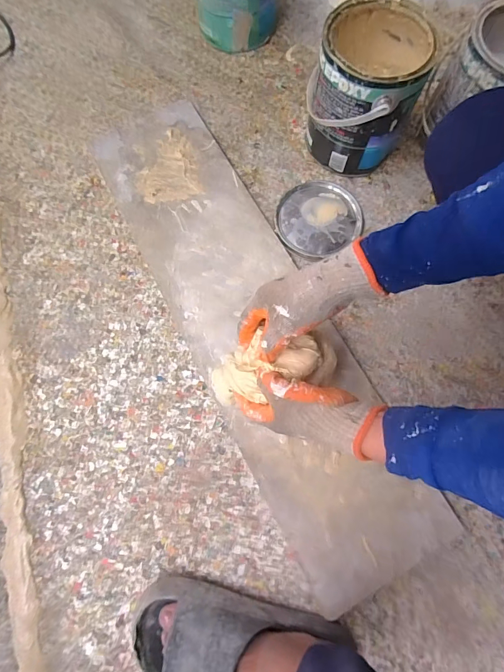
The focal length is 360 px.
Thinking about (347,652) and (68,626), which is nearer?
(347,652)

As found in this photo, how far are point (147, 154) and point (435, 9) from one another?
0.70m

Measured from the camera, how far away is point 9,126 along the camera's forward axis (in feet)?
2.26

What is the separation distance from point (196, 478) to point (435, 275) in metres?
0.41

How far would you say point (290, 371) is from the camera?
0.42 m

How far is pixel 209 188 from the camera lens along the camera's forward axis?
0.63 m

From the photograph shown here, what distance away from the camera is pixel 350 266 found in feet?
1.10

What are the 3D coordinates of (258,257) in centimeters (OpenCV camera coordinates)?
(1.2, -13.2, 59.8)

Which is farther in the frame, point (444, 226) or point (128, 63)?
point (128, 63)

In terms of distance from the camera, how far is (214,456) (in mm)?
542

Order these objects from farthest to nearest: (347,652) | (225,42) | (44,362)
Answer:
(225,42), (44,362), (347,652)

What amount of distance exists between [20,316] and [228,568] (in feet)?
1.62

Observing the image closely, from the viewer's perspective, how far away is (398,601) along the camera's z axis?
497 mm

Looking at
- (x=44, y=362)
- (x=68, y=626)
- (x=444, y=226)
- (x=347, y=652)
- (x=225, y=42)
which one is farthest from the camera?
(x=225, y=42)

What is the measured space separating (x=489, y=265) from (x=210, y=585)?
1.618 ft

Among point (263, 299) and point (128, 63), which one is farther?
point (128, 63)

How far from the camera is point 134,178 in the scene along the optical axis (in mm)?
640

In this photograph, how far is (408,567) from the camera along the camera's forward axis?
49.3cm

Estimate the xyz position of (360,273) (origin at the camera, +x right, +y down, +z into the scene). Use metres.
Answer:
(0.101, -0.059, 0.335)

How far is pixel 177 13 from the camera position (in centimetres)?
75.0

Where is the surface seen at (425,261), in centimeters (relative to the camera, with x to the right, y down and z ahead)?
(15.3, -6.6, 31.6)

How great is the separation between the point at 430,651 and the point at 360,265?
0.50 m

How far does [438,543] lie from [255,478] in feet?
0.85
